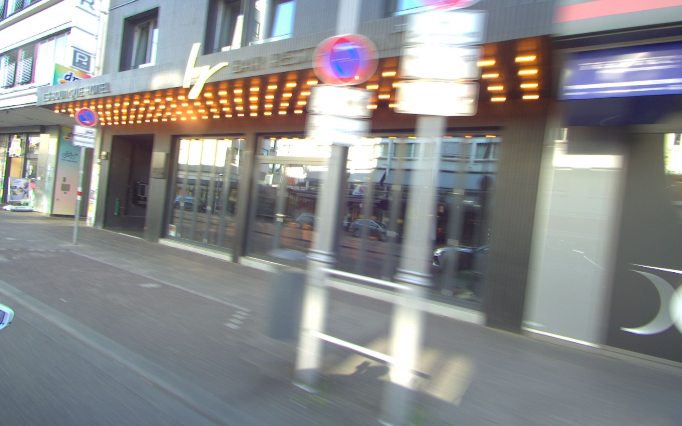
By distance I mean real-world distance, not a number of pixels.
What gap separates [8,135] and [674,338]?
918 inches

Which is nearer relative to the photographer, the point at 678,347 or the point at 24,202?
the point at 678,347

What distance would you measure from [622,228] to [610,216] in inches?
8.3

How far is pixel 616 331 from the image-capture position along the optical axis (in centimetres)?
462

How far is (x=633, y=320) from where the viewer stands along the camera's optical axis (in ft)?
14.9

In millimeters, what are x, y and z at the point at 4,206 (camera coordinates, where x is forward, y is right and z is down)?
(15925, -15377, -724)

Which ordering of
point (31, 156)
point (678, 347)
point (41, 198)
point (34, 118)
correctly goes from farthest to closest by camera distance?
point (31, 156), point (41, 198), point (34, 118), point (678, 347)

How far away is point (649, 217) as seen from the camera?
14.8 ft

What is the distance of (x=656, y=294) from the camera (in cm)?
442

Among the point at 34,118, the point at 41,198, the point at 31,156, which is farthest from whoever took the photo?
the point at 31,156

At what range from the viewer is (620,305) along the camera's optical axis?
461 centimetres

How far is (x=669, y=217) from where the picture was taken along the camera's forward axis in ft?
14.5

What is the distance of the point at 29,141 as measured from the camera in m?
15.0

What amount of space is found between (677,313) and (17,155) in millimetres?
21914

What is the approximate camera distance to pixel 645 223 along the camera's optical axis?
454cm

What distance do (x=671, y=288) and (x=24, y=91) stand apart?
2216cm

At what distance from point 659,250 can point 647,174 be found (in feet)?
3.12

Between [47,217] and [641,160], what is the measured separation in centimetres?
1793

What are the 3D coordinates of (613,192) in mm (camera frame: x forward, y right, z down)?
(4733, 3657, -395)

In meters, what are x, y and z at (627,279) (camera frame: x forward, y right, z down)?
(4.58, 3.72, 0.72)

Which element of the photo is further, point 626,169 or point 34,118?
point 34,118

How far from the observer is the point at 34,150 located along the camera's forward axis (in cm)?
1614

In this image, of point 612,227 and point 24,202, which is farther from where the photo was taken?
point 24,202
